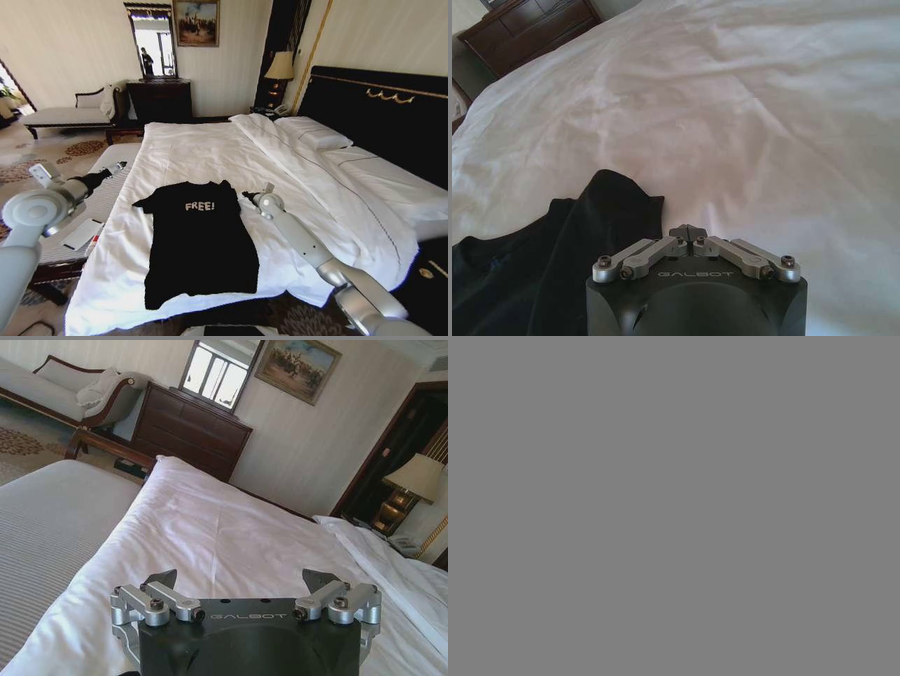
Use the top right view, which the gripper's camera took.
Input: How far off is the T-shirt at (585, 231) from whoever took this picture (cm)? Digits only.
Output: 30.7
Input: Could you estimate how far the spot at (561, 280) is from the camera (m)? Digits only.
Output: 0.273
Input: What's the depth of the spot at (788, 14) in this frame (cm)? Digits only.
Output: 47.0
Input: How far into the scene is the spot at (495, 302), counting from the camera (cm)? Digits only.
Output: 32.2
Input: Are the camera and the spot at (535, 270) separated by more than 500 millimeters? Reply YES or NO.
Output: NO
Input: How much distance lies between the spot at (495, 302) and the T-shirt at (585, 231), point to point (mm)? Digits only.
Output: 143
